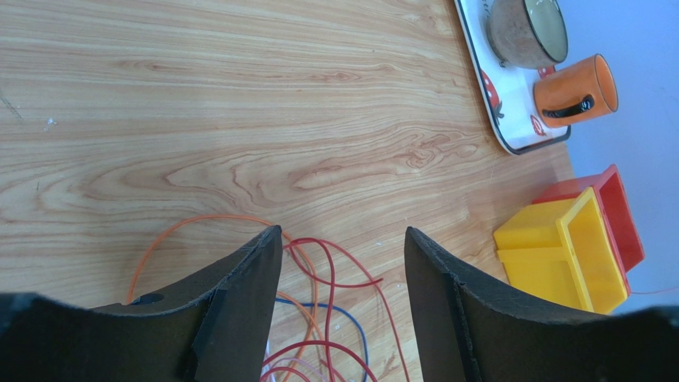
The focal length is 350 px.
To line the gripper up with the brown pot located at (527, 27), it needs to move 217 millimetres to the right.
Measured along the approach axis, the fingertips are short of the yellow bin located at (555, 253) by 92 millimetres.
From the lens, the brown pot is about 409 millimetres away.
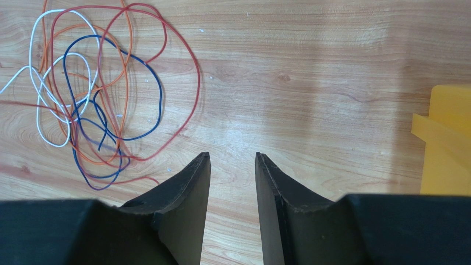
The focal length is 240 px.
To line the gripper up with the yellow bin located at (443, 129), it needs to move 115 millimetres to the right.
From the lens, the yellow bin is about 127 millimetres away.
